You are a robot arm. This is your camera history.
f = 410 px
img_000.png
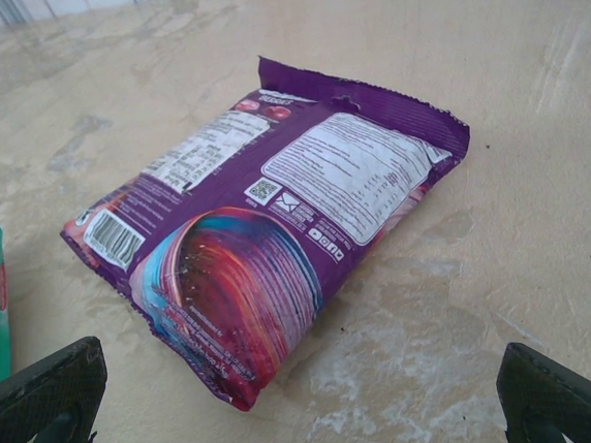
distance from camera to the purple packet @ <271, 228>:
0.160 m
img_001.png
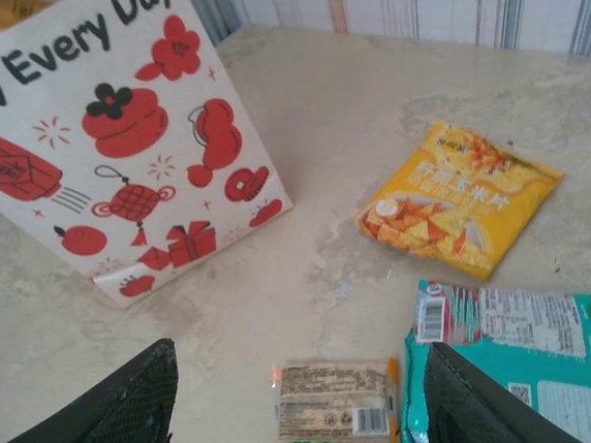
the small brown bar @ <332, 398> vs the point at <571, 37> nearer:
the small brown bar @ <332, 398>
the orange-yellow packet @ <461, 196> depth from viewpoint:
0.369 m
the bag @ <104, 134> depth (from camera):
0.281 m
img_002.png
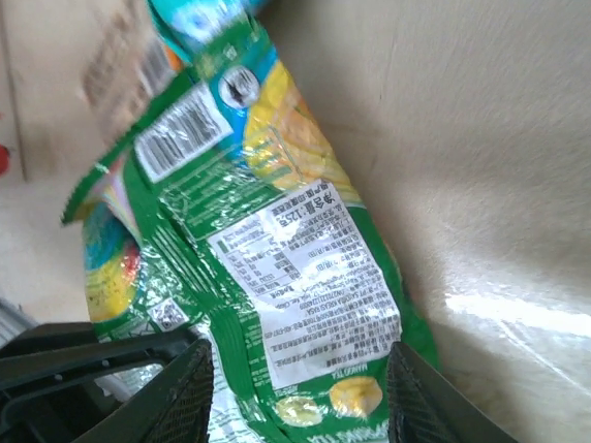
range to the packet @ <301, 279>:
0.134 m
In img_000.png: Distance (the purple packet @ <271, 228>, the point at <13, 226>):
0.167 m
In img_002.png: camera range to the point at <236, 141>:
0.124 m
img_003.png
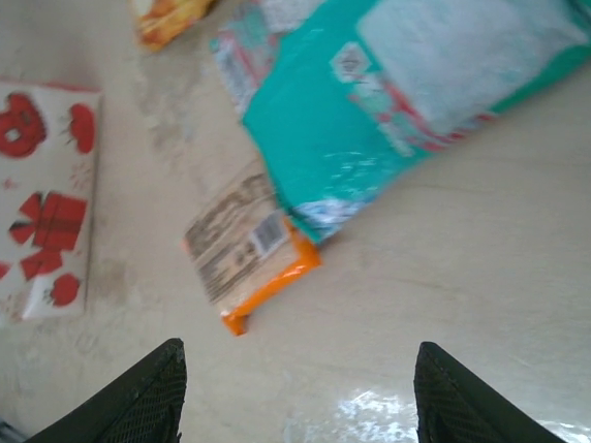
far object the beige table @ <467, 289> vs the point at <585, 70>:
the beige table @ <467, 289>
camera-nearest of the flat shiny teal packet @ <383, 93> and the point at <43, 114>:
the flat shiny teal packet @ <383, 93>
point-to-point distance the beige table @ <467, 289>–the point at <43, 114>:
0.325 m
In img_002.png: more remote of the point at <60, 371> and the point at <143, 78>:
the point at <143, 78>
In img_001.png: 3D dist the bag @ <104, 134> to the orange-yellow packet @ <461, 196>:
0.298 m
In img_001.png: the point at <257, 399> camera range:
0.320 m
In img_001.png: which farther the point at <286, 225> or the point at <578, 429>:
the point at <286, 225>
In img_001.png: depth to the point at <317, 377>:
0.302 m
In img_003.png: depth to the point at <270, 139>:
0.194 m
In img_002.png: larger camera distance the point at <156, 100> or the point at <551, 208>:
the point at <156, 100>
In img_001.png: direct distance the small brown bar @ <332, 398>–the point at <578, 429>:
0.147 m
